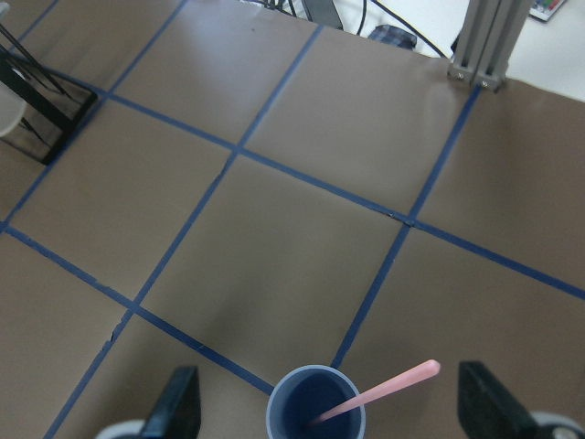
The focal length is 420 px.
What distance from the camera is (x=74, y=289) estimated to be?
1.716 ft

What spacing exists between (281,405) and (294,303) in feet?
0.381

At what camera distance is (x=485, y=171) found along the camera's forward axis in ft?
1.649

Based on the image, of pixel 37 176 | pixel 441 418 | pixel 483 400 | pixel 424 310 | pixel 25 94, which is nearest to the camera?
pixel 483 400

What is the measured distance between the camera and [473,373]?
0.134 metres

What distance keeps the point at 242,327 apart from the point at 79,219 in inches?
10.69

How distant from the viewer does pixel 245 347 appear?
466 mm

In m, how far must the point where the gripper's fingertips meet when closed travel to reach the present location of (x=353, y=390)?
0.213

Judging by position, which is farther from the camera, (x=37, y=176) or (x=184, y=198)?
(x=37, y=176)

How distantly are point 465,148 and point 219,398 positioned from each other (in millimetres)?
405

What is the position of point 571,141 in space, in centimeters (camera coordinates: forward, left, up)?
(50.1, -32.6, 9.0)

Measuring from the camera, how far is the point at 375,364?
0.439m

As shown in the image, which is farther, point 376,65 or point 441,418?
point 376,65

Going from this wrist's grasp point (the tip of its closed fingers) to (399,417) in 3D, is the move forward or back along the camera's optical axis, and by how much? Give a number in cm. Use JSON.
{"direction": "forward", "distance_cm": 25.8}

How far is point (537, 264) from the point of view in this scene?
453 mm

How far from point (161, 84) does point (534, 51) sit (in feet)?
1.853

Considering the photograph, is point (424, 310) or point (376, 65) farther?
point (376, 65)

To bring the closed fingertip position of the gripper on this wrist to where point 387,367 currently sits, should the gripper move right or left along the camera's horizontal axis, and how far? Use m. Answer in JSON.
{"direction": "right", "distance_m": 0.081}

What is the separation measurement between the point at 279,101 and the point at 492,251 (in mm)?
334

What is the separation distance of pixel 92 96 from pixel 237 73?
21.9 centimetres

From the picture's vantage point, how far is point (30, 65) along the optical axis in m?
0.674

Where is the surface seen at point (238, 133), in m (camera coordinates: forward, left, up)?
(0.576, 0.081, 0.113)

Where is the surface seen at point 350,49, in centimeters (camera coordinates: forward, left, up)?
(60.3, -7.5, 23.8)

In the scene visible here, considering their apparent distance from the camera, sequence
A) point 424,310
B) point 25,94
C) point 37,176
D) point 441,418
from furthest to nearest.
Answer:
point 37,176, point 25,94, point 424,310, point 441,418

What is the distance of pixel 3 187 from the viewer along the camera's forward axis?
60.1 cm

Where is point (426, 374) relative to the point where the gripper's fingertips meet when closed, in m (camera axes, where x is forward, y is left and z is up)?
(0.074, -0.060, -0.027)

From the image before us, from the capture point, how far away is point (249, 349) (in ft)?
1.522
